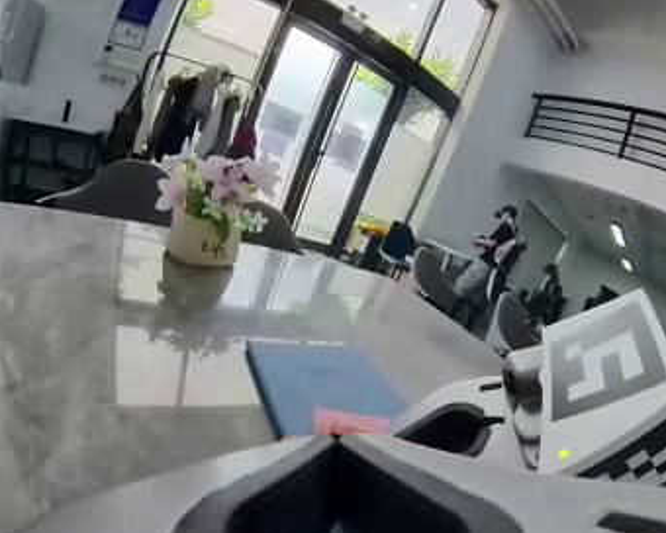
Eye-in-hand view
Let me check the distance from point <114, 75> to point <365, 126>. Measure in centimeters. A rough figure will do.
Best guess: 271 cm.

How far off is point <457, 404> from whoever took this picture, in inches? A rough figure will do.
Roughly 7 in.

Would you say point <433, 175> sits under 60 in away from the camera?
No.

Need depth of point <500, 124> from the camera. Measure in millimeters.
Maybe 3844 mm.

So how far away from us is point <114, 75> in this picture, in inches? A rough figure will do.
Depth: 76 in.

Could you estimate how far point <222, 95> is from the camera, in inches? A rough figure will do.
Maybe 89 in.

